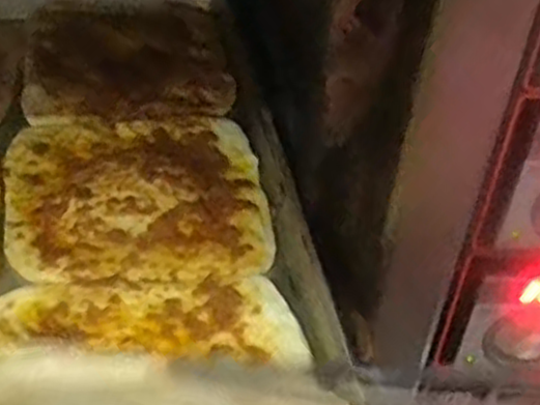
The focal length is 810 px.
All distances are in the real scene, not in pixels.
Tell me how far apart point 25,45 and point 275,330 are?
39.7 cm

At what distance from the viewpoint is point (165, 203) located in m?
0.551

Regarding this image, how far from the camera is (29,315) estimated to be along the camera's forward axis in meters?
0.492

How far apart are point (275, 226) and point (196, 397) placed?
0.194 metres

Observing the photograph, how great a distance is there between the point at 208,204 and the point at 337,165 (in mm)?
96

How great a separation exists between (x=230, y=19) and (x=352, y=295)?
1.076 feet

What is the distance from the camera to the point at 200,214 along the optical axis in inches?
22.08

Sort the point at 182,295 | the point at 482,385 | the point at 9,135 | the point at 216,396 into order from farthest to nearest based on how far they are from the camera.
the point at 9,135, the point at 482,385, the point at 182,295, the point at 216,396

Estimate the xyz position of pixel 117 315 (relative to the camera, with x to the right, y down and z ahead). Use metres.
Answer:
(-0.094, 0.070, 0.494)

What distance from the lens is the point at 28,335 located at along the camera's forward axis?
0.480 m

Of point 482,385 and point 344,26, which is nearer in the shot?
point 344,26

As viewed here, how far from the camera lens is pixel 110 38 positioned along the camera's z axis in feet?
2.434

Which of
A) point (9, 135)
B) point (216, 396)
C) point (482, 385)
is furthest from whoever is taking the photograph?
point (9, 135)

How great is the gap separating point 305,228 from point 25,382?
23.0 centimetres

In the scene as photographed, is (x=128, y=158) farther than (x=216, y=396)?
Yes

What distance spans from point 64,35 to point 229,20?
15.2 centimetres

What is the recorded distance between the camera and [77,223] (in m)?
0.539

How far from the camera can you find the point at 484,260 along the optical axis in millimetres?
502

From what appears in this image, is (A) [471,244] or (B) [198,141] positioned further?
(B) [198,141]

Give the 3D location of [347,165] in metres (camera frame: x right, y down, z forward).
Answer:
(0.050, -0.024, 0.532)

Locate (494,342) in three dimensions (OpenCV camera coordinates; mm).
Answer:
(149, 93, 543)

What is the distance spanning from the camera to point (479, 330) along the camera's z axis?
21.14 inches

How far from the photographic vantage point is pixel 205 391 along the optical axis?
407 millimetres
